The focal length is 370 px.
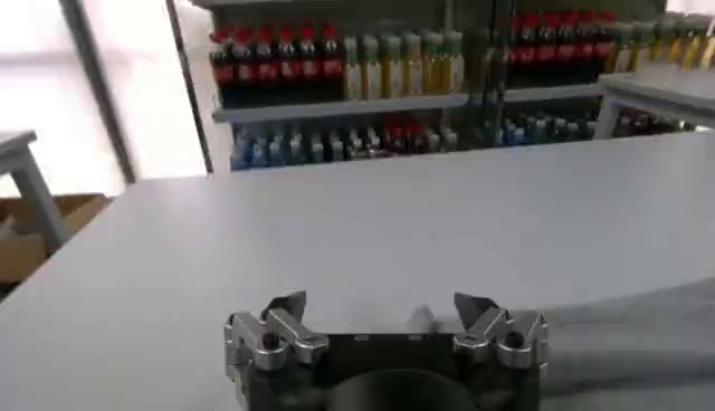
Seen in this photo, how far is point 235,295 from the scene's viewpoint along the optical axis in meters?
0.30

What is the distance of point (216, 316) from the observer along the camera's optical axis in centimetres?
28.1

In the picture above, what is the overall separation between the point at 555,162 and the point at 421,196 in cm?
22.9

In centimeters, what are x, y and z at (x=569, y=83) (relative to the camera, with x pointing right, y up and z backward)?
(77.4, 46.8, -134.5)

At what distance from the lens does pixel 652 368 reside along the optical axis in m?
0.22

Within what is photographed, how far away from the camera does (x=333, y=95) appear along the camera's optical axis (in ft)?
4.21

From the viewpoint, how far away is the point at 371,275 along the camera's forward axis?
1.045 ft

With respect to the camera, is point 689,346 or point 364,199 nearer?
point 689,346

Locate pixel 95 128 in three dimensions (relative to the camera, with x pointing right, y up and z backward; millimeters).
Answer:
(-1342, 415, -1863)

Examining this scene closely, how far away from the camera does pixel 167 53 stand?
5.684 feet

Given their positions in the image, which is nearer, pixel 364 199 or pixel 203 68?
pixel 364 199

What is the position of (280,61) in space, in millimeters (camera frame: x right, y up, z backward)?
(-255, 487, -1206)

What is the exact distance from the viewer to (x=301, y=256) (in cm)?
35.0

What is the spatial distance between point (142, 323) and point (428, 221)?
27.8 cm

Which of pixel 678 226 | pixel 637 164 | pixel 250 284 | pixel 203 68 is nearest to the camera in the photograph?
pixel 250 284

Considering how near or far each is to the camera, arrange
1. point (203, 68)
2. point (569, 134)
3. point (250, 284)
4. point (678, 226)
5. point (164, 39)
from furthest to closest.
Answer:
1. point (164, 39)
2. point (569, 134)
3. point (203, 68)
4. point (678, 226)
5. point (250, 284)

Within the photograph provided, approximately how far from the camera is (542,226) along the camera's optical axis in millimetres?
379

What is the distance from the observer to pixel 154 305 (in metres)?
0.30

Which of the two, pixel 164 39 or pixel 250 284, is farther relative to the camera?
pixel 164 39

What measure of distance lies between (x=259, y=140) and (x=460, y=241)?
4.076 ft

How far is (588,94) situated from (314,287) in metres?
1.45

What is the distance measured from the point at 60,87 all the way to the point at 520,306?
7.408 ft

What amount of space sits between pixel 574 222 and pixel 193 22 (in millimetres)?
1561
